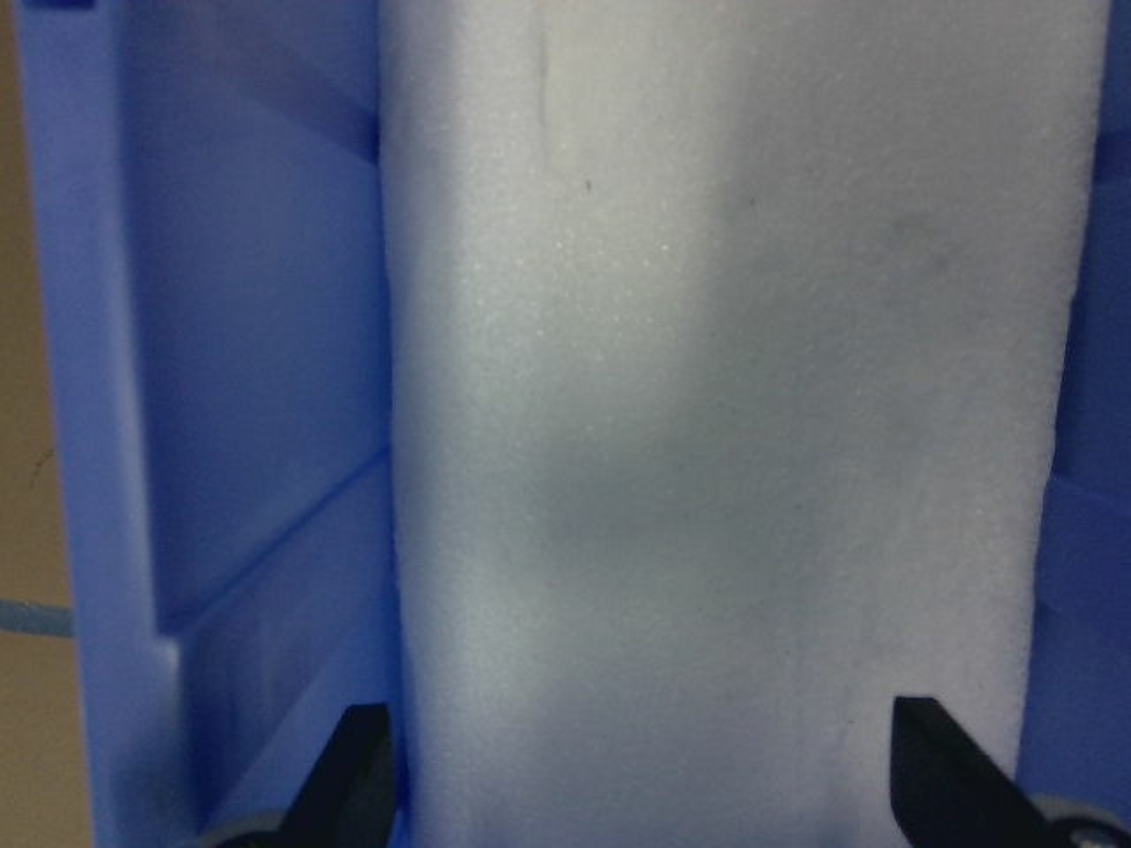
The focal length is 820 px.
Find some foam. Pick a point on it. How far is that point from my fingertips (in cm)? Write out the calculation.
Where the fingertips would meet: pixel (633, 721), depth: about 16.0 cm
Foam: pixel (732, 260), depth: about 20.4 cm
Ahead = object depth - fingertip depth = 20.4 - 16.0 = 4.4 cm
Right of the fingertips: about 2.8 cm
Down from the fingertips: about -9.9 cm
Total distance = sqrt(ahead^2 + right^2 + down^2) = sqrt(4.4^2 + 2.8^2 + (-9.9)^2) = 11.2 cm
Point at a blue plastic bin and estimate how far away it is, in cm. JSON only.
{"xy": [205, 159], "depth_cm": 12.1}
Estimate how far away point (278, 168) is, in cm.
14.6
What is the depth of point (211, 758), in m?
0.121
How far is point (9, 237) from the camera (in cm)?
23.2
